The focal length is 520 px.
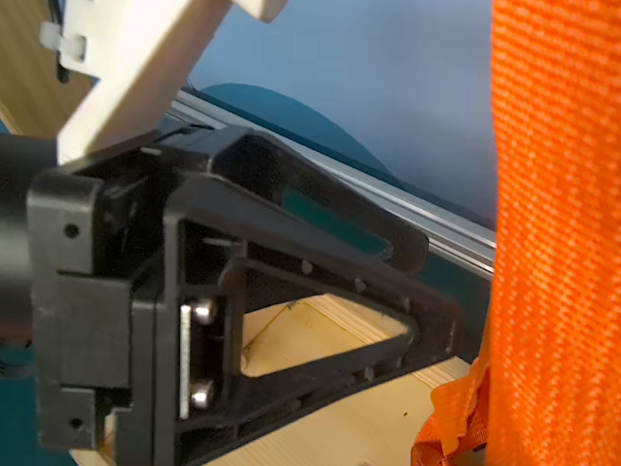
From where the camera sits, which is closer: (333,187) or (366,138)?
(333,187)

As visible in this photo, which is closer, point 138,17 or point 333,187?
point 138,17

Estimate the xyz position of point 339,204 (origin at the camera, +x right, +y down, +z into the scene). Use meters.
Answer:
(0.012, -0.009, 0.181)

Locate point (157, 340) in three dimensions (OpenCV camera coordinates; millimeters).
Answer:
(-35, 24, 133)

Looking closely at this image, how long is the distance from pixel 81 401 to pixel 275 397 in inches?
1.79

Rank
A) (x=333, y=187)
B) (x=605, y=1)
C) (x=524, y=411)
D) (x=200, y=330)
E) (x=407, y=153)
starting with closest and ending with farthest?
(x=605, y=1) → (x=524, y=411) → (x=200, y=330) → (x=333, y=187) → (x=407, y=153)

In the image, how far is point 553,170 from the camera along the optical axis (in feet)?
0.229

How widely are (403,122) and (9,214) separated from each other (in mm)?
405

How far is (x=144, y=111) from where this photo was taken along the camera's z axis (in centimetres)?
15.1

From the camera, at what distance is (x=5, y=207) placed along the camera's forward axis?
0.153 m

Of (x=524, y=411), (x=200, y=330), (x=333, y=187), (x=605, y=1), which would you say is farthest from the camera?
(x=333, y=187)

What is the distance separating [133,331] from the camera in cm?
13.2

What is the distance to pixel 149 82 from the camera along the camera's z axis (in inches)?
5.60

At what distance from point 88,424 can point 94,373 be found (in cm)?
1.2

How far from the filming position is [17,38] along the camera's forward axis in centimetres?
29.6

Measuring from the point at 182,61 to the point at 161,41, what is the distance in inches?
0.46

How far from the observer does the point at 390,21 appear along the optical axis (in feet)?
1.466

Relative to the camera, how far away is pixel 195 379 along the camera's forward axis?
5.39 inches

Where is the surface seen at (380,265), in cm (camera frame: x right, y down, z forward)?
(2.1, 0.9, 14.4)

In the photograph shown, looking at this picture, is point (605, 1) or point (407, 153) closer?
point (605, 1)

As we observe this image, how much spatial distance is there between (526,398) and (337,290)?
0.063m

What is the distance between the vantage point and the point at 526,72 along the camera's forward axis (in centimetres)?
6.9
